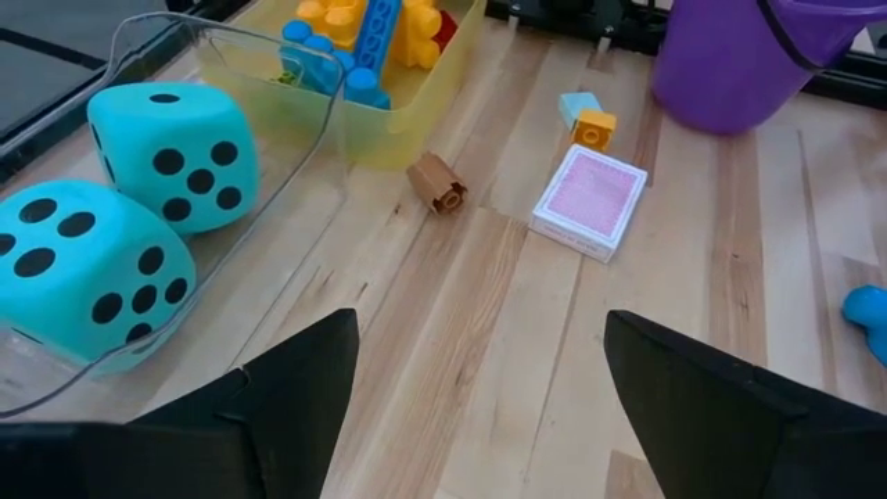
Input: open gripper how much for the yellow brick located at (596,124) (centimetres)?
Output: 3.3 centimetres.
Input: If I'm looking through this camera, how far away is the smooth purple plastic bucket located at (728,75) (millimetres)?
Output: 369 millimetres.
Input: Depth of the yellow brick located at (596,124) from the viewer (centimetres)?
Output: 38.0 centimetres.
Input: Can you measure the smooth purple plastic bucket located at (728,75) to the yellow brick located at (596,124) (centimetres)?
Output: 11.4 centimetres.
